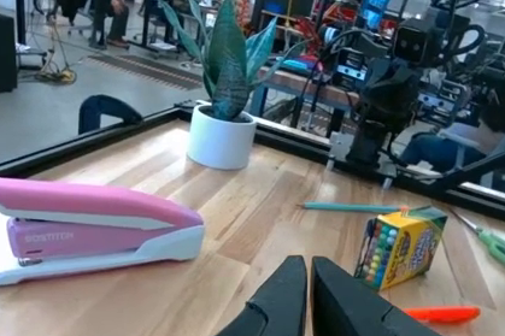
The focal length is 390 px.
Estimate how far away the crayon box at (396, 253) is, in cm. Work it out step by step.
Actual span ≈ 8.6 cm
Edges: (386, 287), (410, 210)
Apparent span = √((410 - 386)² + (287 - 210)²) = 81 px
Depth = focal length · actual span / apparent span = 390 · 8.6 / 81 = 41.4 cm
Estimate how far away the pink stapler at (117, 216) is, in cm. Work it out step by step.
Actual span ≈ 14.1 cm
Edges: (8, 229), (188, 209)
Apparent span = √((188 - 8)² + (229 - 209)²) = 181 px
Depth = focal length · actual span / apparent span = 390 · 14.1 / 181 = 30.4 cm
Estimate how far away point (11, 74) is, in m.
3.441
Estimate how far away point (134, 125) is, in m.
0.648
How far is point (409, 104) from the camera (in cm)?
62.1
